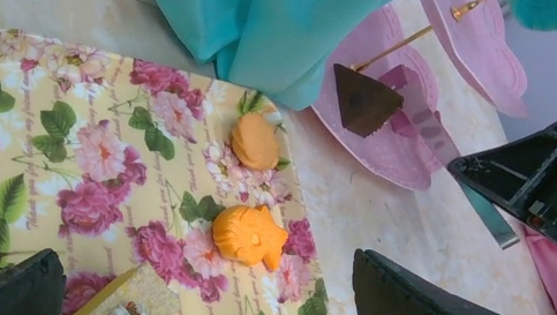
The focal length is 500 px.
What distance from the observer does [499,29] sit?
1.679ft

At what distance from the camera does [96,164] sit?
256 mm

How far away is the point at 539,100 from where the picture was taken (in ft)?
2.740

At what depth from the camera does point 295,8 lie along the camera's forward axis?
270 mm

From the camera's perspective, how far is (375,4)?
253 millimetres

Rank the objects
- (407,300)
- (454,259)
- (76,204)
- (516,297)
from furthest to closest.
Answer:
1. (516,297)
2. (454,259)
3. (76,204)
4. (407,300)

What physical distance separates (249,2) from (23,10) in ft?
0.440

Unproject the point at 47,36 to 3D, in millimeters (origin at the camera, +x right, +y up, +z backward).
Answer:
(-131, 69, -272)

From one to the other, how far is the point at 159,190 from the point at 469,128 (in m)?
0.521

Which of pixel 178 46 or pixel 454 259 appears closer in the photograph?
pixel 178 46

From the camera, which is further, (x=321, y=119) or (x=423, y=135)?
(x=423, y=135)

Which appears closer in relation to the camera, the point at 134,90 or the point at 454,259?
the point at 134,90

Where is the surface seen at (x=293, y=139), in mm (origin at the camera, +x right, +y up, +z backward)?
(10, 14, -402)

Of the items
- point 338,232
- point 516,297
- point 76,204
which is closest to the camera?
point 76,204

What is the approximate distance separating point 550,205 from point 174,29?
29.1 cm

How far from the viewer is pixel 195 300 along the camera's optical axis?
0.265 meters

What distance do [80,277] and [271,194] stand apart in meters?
0.157

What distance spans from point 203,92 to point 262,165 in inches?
2.46

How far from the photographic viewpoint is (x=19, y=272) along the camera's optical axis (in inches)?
4.35

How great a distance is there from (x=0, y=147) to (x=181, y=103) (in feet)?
0.411

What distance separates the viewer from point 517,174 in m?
0.404

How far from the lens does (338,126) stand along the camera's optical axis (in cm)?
45.1

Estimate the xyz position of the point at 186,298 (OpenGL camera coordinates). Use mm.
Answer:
(-50, -76, -262)
